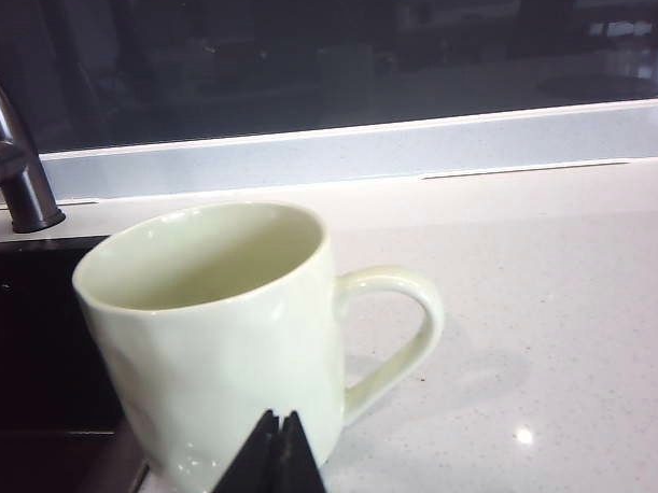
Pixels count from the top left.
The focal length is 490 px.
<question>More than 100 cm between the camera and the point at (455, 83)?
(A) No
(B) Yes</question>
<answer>A</answer>
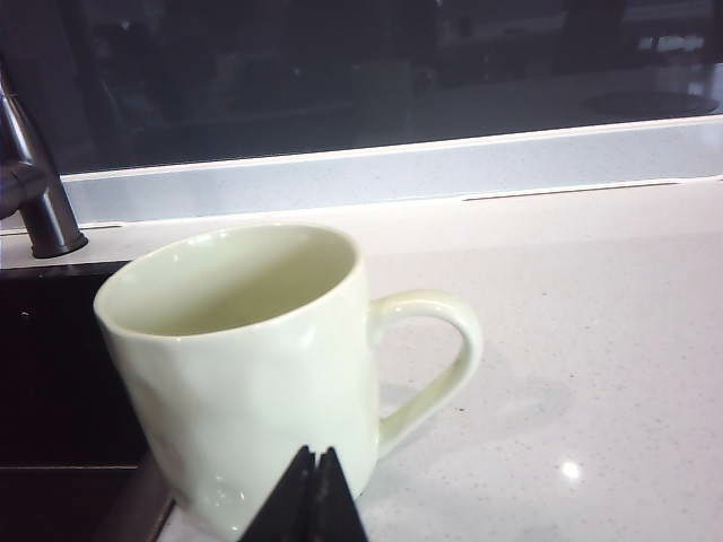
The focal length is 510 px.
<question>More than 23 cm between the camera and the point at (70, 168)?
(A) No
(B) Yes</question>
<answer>B</answer>
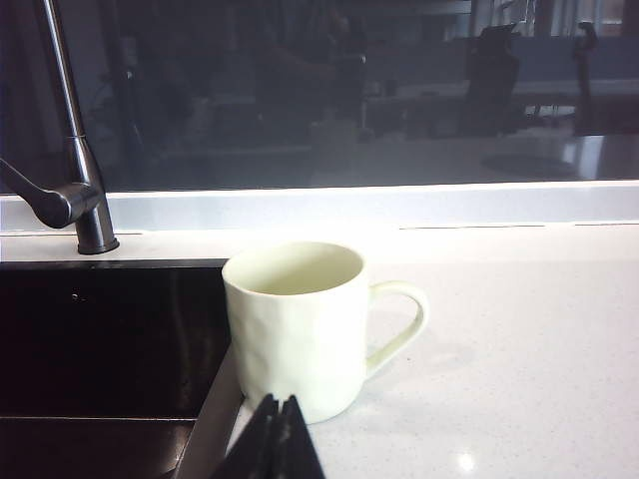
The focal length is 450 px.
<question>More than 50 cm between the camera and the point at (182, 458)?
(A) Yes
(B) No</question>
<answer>B</answer>
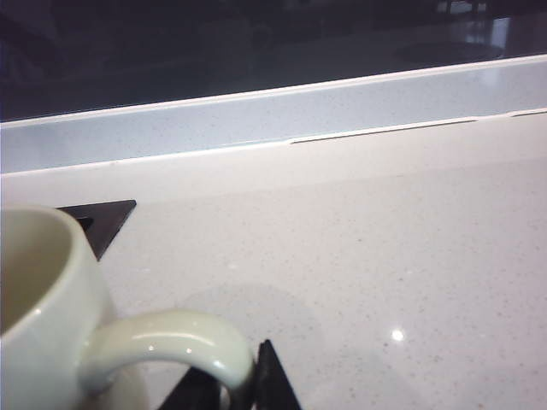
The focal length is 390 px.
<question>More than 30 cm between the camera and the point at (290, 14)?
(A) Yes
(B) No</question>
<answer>A</answer>
